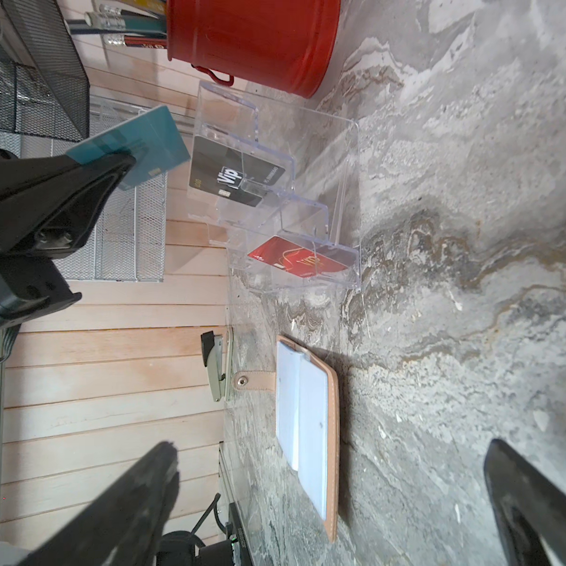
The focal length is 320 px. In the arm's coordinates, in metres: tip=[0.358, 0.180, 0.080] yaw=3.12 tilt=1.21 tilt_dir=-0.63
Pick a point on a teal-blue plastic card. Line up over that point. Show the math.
Teal-blue plastic card: at (143, 141)
Spot straight below the gripper: (481, 424)
Error right in the picture ≈ -0.116 m
Error up in the picture ≈ 0.135 m
Picture right, in the arm's axes = (cos(yaw), sin(yaw)) = (cos(3.12), sin(3.12)) = (-1.000, 0.022)
Picture up, in the arm's axes = (-sin(yaw), cos(yaw)) = (-0.022, -1.000)
Move = error right * picture right + error up * picture up = -0.116 * (-1.000, 0.022) + 0.135 * (-0.022, -1.000) = (0.113, -0.138) m
Goal = tip + move = (0.358, 0.180) + (0.113, -0.138) = (0.471, 0.042) m
Length of the move = sqrt(0.113^2 + (-0.138)^2) = 0.178 m
Already lined up (within 0.02 m)? 0.178 >= 0.02, so no
